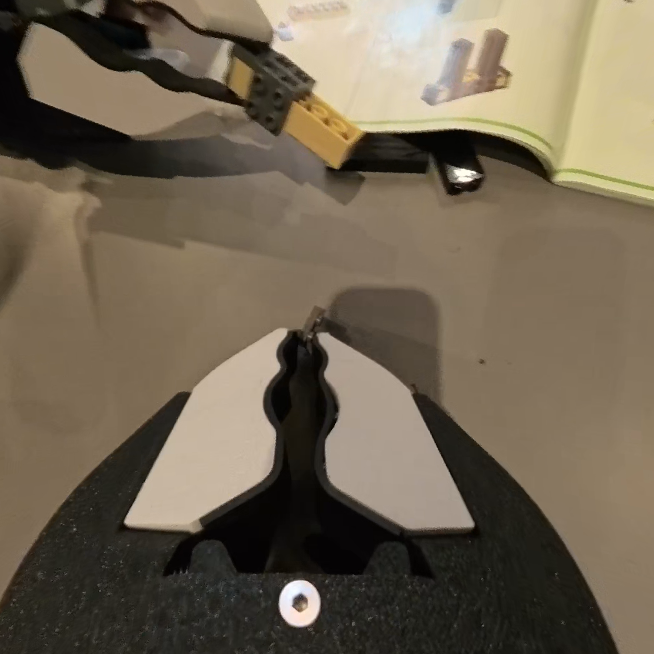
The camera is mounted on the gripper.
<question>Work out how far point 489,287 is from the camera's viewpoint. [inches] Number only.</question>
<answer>6</answer>
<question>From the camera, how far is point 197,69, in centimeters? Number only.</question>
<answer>21</answer>
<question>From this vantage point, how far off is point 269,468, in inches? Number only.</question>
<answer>3</answer>
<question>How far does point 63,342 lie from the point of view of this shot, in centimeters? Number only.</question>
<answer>15</answer>
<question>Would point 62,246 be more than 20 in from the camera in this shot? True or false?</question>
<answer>false</answer>
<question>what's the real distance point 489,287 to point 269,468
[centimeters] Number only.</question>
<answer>13</answer>
